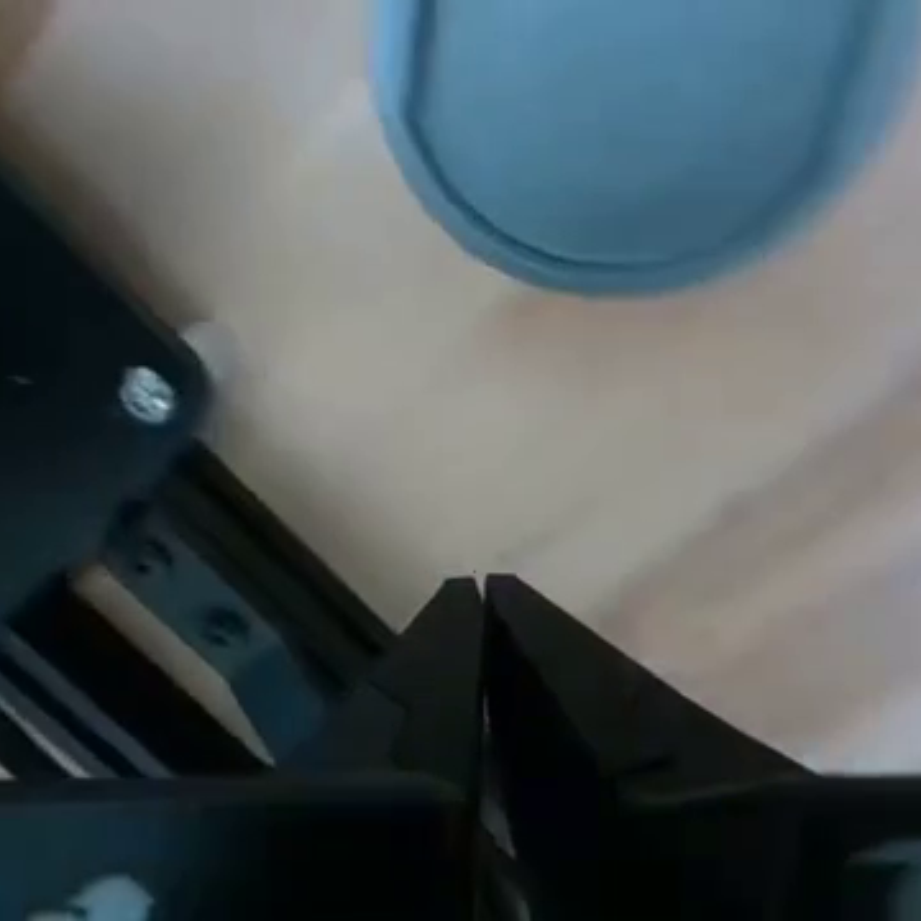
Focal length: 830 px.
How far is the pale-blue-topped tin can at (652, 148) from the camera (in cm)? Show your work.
Real size ~ 7.6 cm
Opposite edges: (390, 148), (868, 148)
Size in the image = 868 - 390 = 478 px
Depth = focal length * real size / size in the image = 830 * 7.6 / 478 = 13.2 cm
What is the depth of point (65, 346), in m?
0.15
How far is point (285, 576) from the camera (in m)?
0.17
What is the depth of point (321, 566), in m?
0.18
